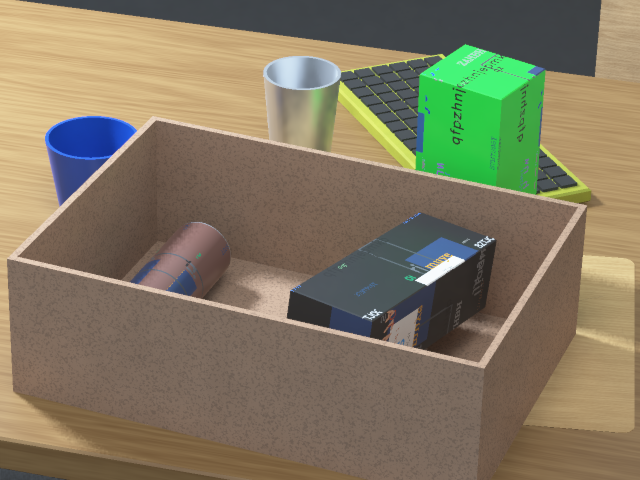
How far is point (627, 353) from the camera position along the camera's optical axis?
198.0cm

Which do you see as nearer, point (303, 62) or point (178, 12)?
point (303, 62)

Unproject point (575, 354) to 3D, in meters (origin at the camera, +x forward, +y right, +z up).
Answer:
(1.977, 0.206, -0.092)

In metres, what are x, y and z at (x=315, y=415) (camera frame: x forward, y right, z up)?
(1.810, -0.003, -0.130)

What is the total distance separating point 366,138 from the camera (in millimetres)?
2296

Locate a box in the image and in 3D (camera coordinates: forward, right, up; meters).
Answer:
(402, 284), at (1.856, 0.063, -0.034)

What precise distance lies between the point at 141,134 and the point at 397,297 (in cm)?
31.4

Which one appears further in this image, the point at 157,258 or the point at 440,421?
the point at 157,258

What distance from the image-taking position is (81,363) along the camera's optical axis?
1.872m

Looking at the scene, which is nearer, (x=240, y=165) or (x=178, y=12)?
(x=240, y=165)

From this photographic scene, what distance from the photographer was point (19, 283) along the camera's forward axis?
185.8 centimetres

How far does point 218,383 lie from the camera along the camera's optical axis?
183.0cm

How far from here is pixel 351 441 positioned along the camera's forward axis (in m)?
1.809

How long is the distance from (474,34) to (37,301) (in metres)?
2.427

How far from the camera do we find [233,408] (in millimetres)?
1836

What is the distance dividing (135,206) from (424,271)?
295 millimetres

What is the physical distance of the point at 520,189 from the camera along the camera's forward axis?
2028 millimetres

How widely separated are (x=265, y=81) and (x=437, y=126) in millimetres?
216
